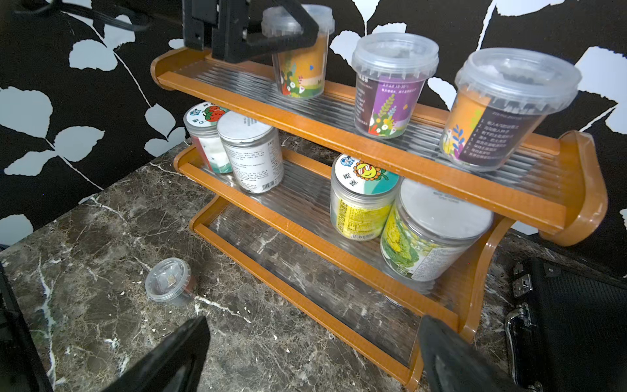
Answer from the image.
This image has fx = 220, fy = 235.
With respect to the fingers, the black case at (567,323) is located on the right.
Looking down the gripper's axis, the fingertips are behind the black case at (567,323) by 150 mm.
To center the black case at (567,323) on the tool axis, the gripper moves 369 mm right and 200 mm down.
